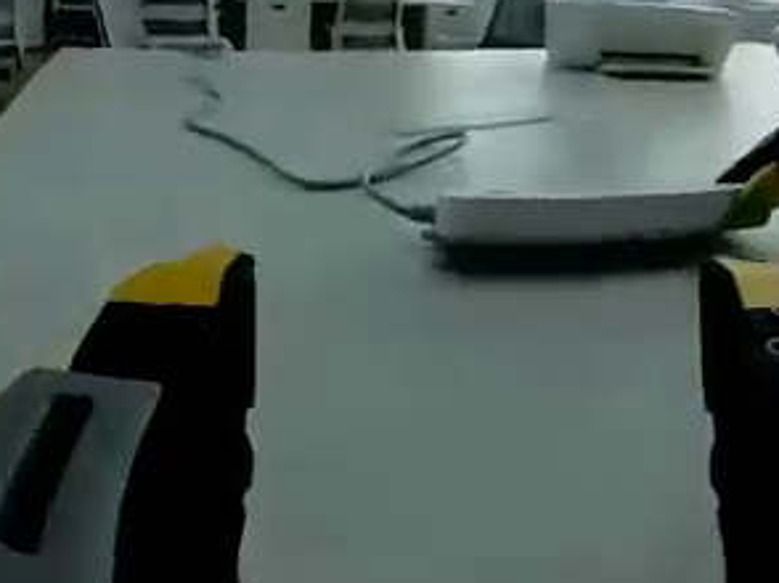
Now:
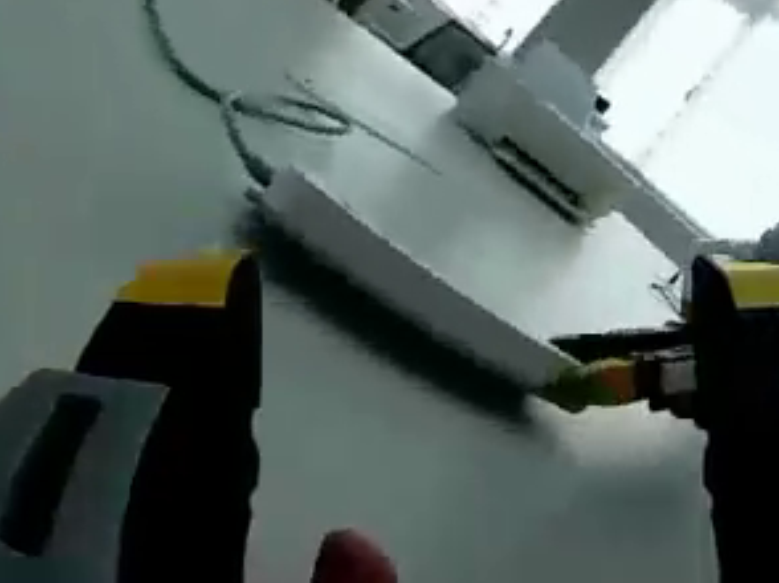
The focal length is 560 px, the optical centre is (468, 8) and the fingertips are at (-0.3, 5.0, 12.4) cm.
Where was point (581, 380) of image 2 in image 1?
[748, 198]
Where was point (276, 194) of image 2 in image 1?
[444, 222]
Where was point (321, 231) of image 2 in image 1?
[494, 224]
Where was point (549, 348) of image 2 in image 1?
[717, 189]
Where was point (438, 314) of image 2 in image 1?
[617, 219]
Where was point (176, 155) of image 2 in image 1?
[350, 248]
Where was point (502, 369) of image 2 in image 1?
[689, 229]
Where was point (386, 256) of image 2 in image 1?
[549, 205]
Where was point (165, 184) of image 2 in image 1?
[360, 268]
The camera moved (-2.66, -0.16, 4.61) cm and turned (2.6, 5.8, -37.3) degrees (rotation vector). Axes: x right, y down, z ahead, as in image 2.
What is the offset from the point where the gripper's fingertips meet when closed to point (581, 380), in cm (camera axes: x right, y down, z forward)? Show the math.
In image 1: (748, 198)
Lens distortion: noticeable, but triangulation still works here
With the camera's turn undone = (748, 198) rotated by (-2.6, -5.8, 37.3) degrees = (514, 332)
Disparity in x = 514 - 581 = -67 px
Pixels from centre = 514 - 468 = 46 px
Depth = (focal length * move right - pixels from centre * move ahead) / disparity = (560 * (-2.66) - 46 * 4.61) / (-67) = (-1489.6 - 212.06) / (-67) = -1701.66 / (-67) = 25.4 cm
Right of the camera ≈ 6.2 cm
Down from the camera ≈ 20.5 cm
From the fingertips = (right, down, depth) - fingertips = (6.2, 20.5, 25.4) - (-0.3, 5.0, 12.4) = (6.5, 15.5, 13.0) cm
Between the fingers? no
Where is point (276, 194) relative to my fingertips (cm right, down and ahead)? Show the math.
In image 1: (444, 222)
Lens distortion: too large to triangulate
Depth by eye ≈ 24.2 cm
Right of the camera ≈ -9.0 cm
Down from the camera ≈ 8.8 cm
From the fingertips = (right, down, depth) - fingertips = (-9.0, 8.8, 24.2) - (-0.3, 5.0, 12.4) = (-8.7, 3.8, 11.8) cm
Between the fingers? no
